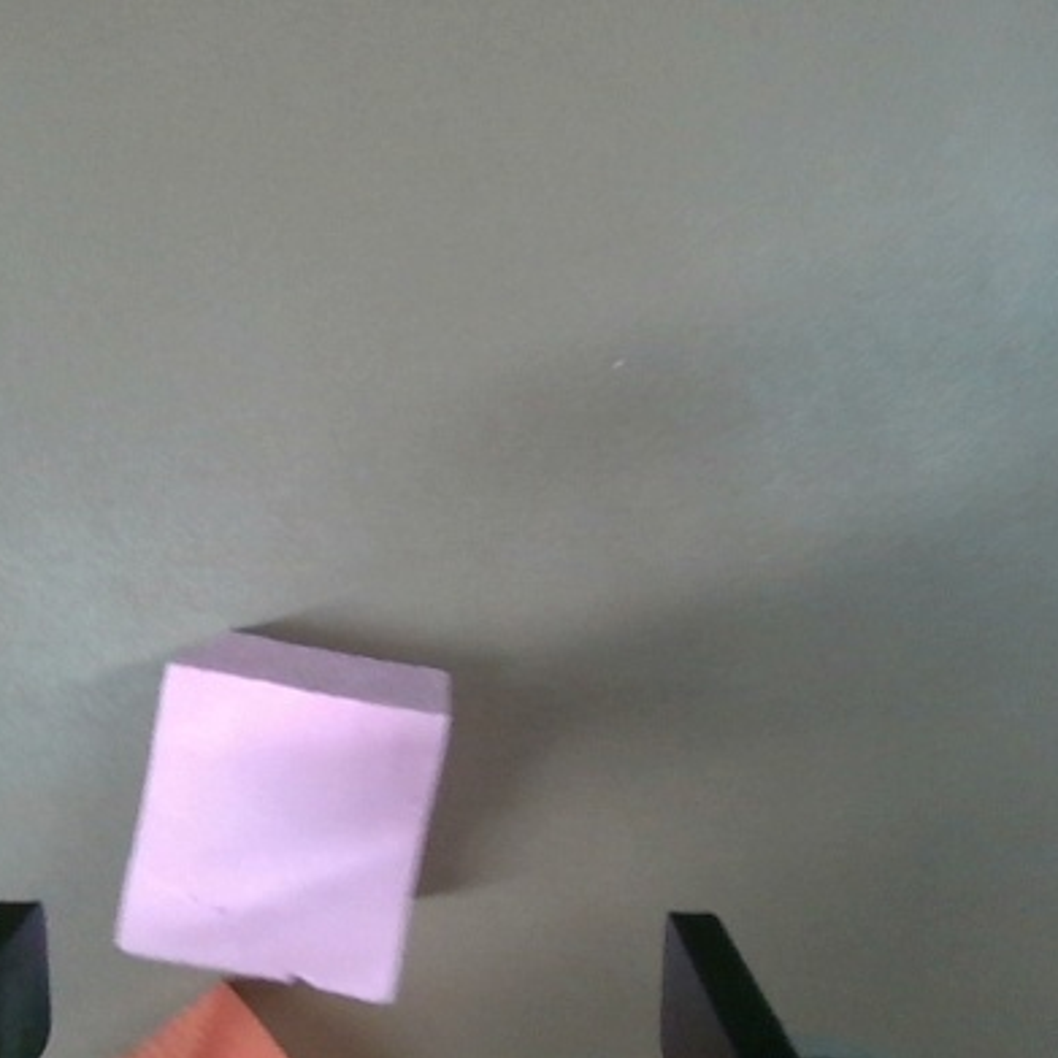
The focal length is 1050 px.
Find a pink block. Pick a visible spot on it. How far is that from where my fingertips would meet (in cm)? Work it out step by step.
Where the fingertips would meet: pixel (356, 968), depth ≈ 16.4 cm
Pink block: pixel (285, 826), depth ≈ 22.0 cm
Forward = object depth - fingertip depth = 22.0 - 16.4 = 5.6 cm
Right of the fingertips ≈ -1.8 cm
Down from the fingertips ≈ -0.9 cm
Distance = √(forward² + right² + down²) = √(5.6² + (-1.8)² + (-0.9)²) = 6.0 cm
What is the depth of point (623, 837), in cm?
27.8
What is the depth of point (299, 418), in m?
0.274
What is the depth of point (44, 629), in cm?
27.7
